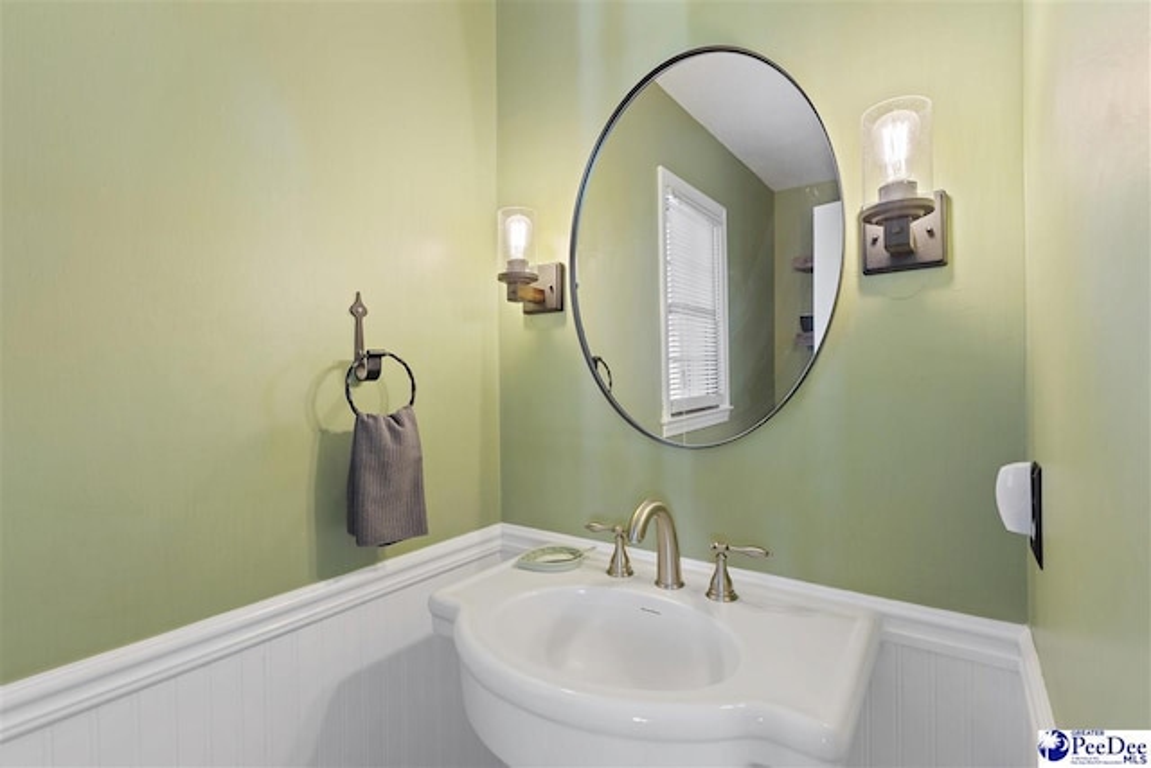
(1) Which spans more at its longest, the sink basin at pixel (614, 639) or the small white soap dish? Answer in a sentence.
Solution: Taking the sink basin at pixel (614, 639) and the small white soap dish at their real sizes, the bigger is the sink basin.
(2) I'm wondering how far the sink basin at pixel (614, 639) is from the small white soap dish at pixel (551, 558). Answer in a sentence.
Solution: Taking depth into account, the small white soap dish at pixel (551, 558) and the sink basin at pixel (614, 639) are 0.22m apart.
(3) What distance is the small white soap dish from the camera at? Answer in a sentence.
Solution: Along the camera's viewing axis, the small white soap dish is 1.42m out.
